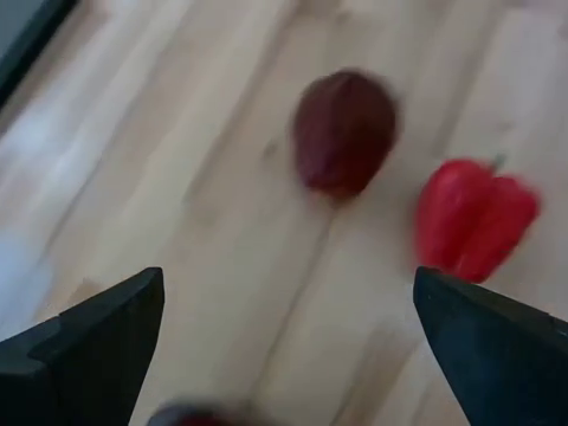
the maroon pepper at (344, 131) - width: 6.9 cm
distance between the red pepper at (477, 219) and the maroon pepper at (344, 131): 9.4 cm
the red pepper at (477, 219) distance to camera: 22.3 cm
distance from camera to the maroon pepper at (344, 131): 24.3 cm
